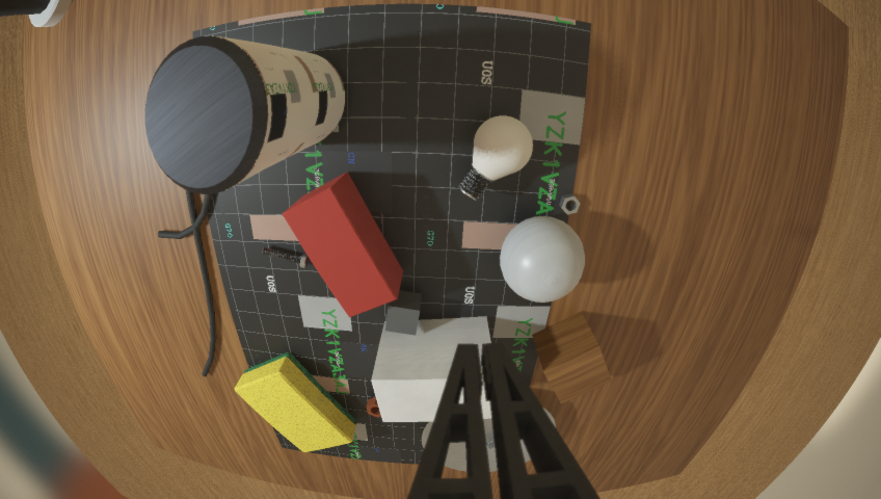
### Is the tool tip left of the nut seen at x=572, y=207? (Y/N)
Y

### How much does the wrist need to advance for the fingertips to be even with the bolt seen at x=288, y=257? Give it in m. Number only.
0.165

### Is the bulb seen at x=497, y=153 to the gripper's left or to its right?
right

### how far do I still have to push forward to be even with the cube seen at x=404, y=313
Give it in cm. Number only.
15.0

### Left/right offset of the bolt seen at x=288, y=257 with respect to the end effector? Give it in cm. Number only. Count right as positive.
-13.0

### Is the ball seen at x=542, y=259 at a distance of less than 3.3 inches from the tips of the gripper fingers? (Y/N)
N

